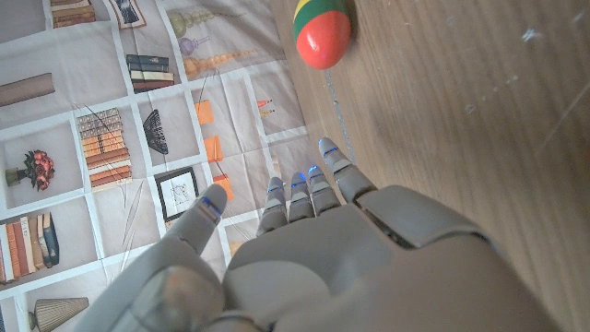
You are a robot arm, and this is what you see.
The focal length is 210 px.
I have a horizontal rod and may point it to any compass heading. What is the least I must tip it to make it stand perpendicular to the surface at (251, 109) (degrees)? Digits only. 1
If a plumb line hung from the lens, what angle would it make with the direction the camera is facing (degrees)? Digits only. 84
